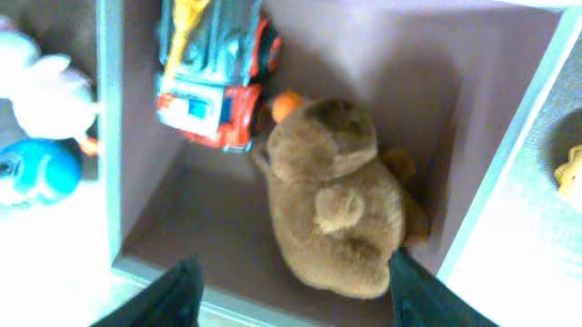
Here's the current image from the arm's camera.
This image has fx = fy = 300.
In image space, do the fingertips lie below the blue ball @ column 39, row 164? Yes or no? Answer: yes
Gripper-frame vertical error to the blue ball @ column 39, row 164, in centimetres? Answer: 3.0 centimetres down
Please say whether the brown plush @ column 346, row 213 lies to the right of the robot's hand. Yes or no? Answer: yes
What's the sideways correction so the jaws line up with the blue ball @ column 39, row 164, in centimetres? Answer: 20.4 centimetres left
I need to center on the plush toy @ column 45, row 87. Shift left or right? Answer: left
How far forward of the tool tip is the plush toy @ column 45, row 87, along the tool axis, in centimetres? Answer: roughly 15.2 centimetres
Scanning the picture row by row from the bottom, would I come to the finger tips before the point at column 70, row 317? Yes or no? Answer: no
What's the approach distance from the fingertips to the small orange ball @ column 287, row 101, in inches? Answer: roughly 4.8 inches
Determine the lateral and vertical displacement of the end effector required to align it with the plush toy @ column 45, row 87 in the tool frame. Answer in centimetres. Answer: 18.5 centimetres left; 3.1 centimetres up
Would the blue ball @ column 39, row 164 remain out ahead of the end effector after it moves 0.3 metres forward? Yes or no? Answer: no
